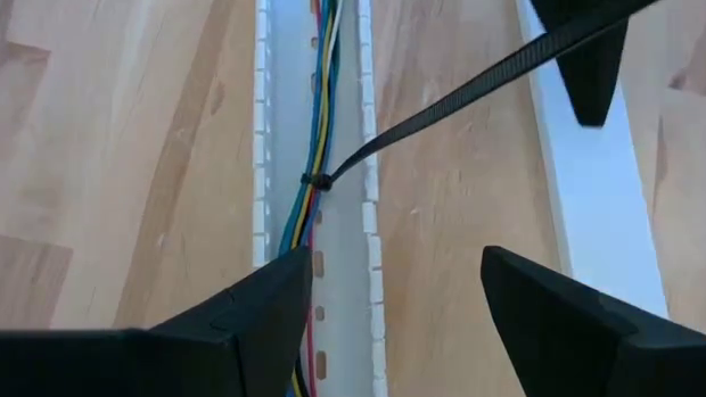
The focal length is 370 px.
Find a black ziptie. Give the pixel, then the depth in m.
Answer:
(318, 181), 0.197 m

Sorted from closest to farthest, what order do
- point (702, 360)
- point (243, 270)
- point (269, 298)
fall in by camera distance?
point (702, 360) < point (269, 298) < point (243, 270)

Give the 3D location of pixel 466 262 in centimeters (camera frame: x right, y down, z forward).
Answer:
(6.3, 3.6, 20.4)

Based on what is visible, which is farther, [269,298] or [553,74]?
[553,74]

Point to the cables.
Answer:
[315,109]

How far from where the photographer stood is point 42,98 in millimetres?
199

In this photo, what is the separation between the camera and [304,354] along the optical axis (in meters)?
0.186

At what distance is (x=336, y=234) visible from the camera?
199 millimetres

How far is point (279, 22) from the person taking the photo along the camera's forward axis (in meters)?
0.219

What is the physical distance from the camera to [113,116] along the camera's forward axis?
0.660 feet

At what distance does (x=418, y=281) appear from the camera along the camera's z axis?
19.9 cm

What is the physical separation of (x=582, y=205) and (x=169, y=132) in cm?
23.9

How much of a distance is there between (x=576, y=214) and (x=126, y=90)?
0.265 m

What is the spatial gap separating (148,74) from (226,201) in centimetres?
8.5

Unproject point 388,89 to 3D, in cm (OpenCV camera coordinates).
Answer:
(2.1, -6.4, 21.8)

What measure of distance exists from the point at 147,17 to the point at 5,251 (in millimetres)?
145

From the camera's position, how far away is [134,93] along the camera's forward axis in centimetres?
20.4

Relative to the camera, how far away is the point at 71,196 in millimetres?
192

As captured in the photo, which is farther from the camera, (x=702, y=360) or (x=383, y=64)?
(x=383, y=64)
